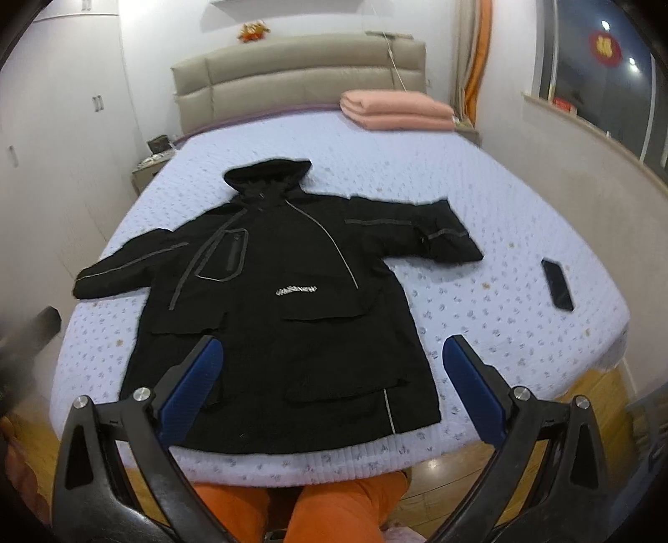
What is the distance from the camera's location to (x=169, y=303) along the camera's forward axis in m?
0.442

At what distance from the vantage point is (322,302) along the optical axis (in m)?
0.433

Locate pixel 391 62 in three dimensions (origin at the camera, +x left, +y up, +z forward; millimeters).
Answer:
(-442, 1513, 1406)

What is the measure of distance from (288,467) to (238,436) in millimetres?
83

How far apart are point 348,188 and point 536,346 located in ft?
2.192

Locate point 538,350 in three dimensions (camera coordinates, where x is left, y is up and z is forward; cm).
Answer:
(-39.5, -15.8, 35.2)

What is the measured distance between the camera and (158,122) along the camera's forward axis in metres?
1.518

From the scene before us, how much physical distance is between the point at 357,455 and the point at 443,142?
1.360 meters

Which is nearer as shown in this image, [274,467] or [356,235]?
[274,467]

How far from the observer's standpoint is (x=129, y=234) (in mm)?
673

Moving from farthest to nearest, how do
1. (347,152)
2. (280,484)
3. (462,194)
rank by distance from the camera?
1. (347,152)
2. (462,194)
3. (280,484)

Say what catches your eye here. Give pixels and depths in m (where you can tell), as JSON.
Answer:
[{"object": "black phone", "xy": [557, 284]}, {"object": "large black hooded jacket", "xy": [275, 309], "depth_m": 0.427}]

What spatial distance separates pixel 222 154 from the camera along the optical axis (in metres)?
1.108

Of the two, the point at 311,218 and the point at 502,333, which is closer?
the point at 502,333

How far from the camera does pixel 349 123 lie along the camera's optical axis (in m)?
1.335

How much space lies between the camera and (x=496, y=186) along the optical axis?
2.625 feet

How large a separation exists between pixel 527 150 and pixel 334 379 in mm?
1936

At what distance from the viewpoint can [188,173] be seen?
0.974m
